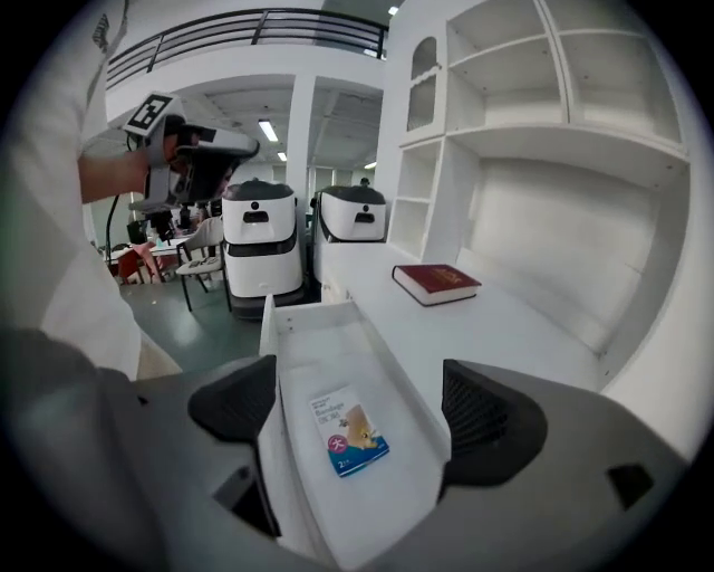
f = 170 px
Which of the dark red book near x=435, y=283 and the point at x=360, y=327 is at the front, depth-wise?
The dark red book near x=435, y=283.
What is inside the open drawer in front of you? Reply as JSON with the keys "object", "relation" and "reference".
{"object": "bandage box", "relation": "in", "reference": "open white drawer"}
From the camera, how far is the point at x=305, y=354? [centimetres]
37.4 cm.
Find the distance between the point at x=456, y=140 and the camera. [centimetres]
44.9 cm.
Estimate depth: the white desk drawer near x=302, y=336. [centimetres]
42.4 cm.
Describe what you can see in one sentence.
A gripper's two dark jaws are over an open white drawer holding a bandage packet, beside a white desk with a dark red book on it, while a person holding a device stands at the left and two white-and-black machines stand in the background.
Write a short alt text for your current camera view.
Gripper view of a bandage packet in an open white desk drawer, with a red book on the desktop.
